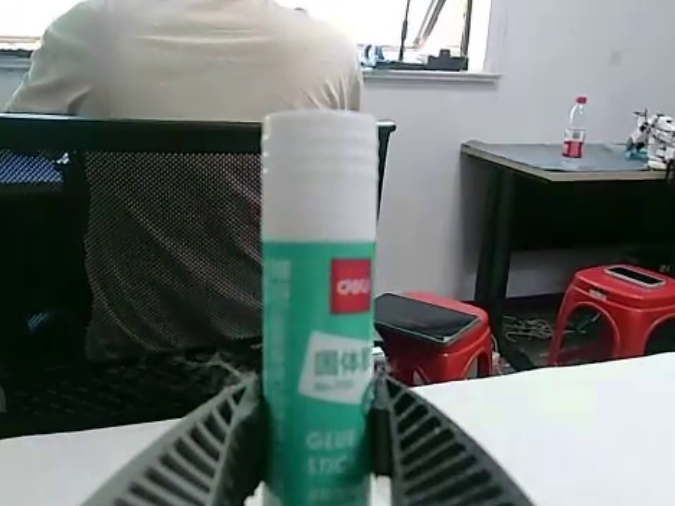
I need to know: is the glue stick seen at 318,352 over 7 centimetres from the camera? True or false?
true

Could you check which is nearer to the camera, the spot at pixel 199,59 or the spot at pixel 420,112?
the spot at pixel 199,59

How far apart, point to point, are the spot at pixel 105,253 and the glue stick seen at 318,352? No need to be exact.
69 centimetres

